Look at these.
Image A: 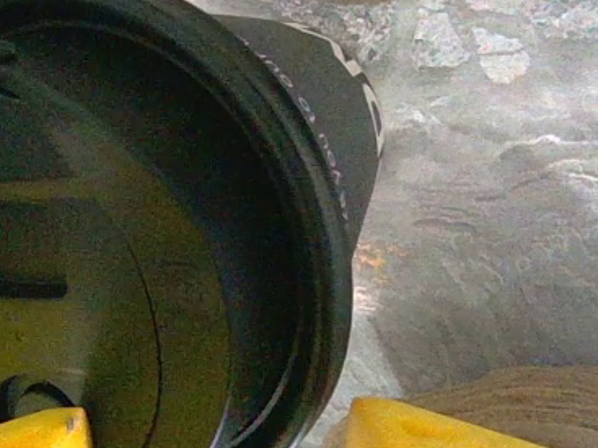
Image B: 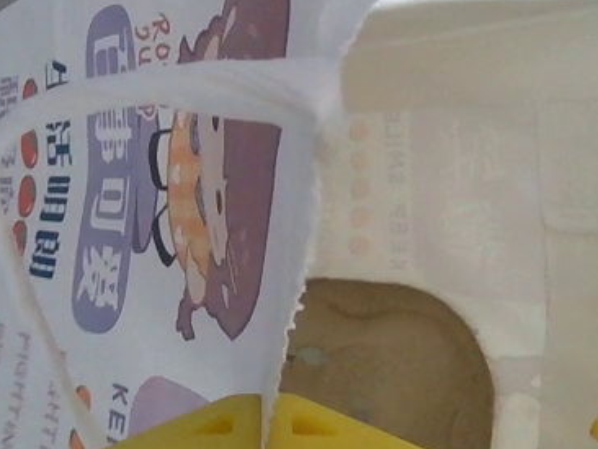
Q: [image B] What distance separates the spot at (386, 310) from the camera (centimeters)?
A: 24.2 cm.
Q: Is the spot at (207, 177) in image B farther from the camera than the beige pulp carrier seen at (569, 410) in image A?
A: No.
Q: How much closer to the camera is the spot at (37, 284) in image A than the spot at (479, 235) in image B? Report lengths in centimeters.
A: 13.7 cm.
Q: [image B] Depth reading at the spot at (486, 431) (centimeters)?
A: 22.6 cm.
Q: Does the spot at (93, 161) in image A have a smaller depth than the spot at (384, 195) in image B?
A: Yes.
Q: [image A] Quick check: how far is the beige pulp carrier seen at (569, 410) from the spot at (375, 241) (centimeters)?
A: 7.8 cm.
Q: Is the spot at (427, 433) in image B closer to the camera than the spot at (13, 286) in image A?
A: No.
